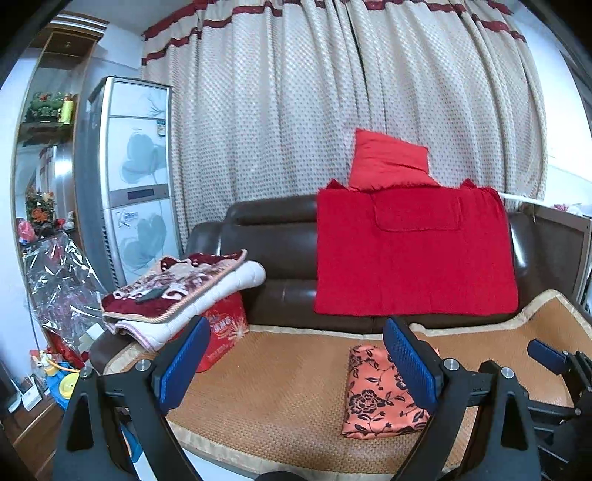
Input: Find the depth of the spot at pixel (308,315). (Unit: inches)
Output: Estimated at 33 inches.
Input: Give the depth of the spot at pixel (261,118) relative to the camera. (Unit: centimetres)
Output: Somewhere near 107 centimetres.
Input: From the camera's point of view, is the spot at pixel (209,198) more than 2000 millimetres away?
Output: No.
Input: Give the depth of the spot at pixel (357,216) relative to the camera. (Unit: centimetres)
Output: It's roughly 88 centimetres from the lens.
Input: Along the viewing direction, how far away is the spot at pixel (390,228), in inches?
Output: Around 33 inches.
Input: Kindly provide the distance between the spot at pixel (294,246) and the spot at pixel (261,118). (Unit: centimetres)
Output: Roughly 74 centimetres.
